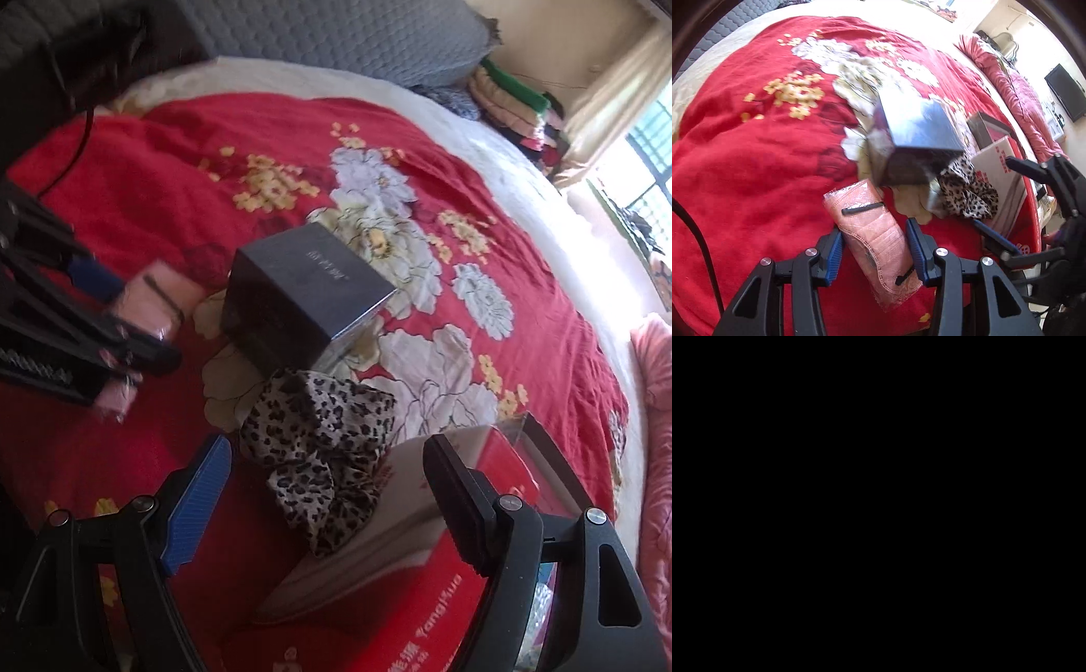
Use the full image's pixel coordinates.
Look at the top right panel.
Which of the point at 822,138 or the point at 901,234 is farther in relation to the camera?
the point at 822,138

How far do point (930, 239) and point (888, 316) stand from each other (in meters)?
0.10

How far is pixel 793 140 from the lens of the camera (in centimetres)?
14.5

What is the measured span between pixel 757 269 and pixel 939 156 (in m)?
0.16

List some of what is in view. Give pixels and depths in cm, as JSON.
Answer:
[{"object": "packaged pink face mask", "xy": [872, 233], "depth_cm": 10.2}]

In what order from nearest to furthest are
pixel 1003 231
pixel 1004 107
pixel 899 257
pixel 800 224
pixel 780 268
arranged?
pixel 780 268 → pixel 899 257 → pixel 800 224 → pixel 1003 231 → pixel 1004 107

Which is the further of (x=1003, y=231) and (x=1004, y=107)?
(x=1004, y=107)

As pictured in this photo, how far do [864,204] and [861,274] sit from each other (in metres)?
0.07

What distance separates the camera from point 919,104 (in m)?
0.14

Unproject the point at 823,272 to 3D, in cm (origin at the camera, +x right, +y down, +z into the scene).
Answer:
(-2.7, 4.6, 6.7)

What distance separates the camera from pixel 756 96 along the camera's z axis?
14.3 centimetres

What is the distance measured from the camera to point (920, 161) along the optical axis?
13.7 cm

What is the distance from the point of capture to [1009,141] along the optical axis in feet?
0.49

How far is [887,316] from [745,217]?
165 mm

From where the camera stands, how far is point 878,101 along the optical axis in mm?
141

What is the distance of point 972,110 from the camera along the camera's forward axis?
31.8cm

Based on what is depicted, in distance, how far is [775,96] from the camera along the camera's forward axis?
0.15 metres

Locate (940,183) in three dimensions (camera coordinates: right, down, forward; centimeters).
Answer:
(6.6, 0.3, 15.9)
